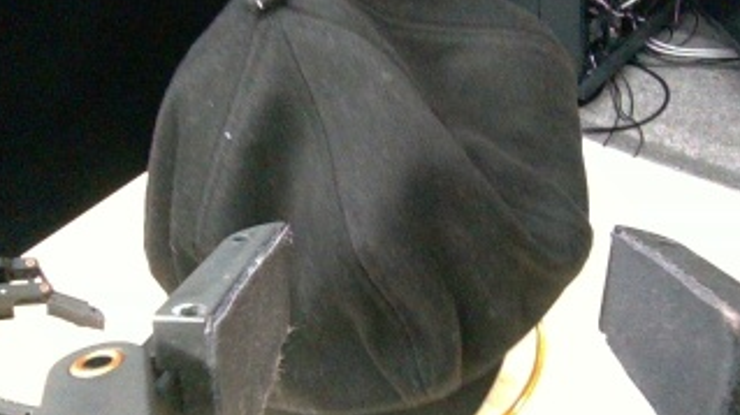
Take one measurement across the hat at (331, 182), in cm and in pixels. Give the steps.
Physical size ≈ 16.3 cm
Edges: (178, 70), (530, 327)
Apparent size = √((530 - 178)² + (327 - 70)²) = 436 px
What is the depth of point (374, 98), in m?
0.157
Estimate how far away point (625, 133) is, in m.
1.364
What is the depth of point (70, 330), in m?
0.457
